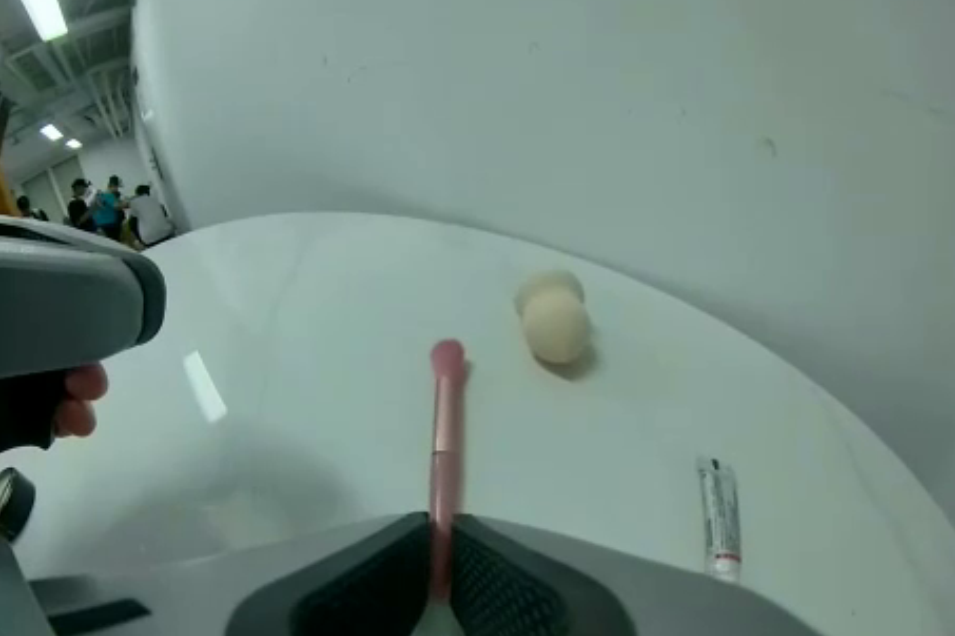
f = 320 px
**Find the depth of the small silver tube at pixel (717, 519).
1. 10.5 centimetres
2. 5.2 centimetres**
1.

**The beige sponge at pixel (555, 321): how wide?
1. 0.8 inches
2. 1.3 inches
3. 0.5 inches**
2.

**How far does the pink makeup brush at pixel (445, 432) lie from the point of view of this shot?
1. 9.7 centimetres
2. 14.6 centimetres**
2.

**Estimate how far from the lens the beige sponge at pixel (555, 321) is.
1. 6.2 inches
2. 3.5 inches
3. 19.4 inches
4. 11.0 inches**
1.

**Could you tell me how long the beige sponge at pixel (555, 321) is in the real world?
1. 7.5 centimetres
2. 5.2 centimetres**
2.

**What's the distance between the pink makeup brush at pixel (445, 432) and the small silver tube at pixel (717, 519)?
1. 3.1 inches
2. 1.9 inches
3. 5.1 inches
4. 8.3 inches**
3.

